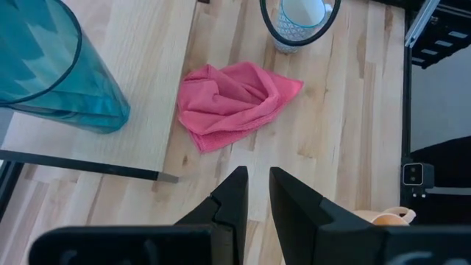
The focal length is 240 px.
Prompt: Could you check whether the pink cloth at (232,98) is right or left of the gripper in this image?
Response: left

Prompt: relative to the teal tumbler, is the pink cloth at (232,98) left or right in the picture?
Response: right

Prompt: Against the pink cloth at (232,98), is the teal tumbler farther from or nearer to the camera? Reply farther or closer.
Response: closer

